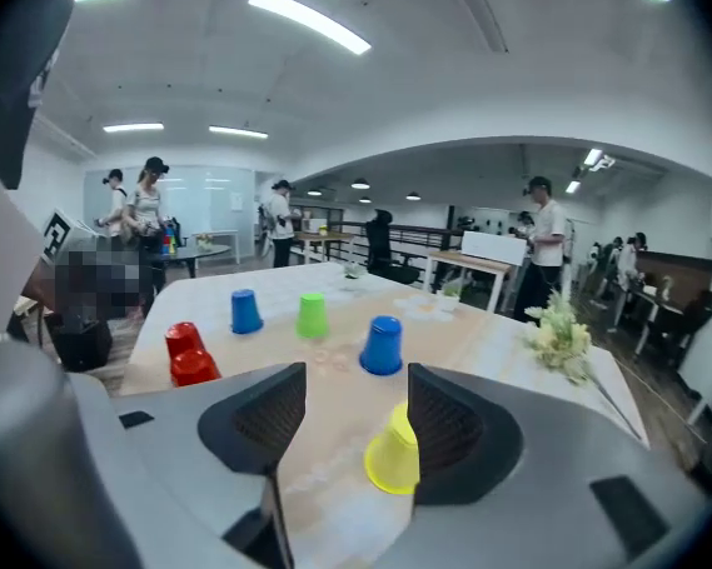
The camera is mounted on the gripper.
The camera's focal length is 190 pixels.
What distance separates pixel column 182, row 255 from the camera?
49 inches.
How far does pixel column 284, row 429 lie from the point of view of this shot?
3 inches.
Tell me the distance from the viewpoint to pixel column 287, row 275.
30 inches.
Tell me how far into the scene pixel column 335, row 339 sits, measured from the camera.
14 inches.
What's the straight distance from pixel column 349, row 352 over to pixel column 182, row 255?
69 inches.
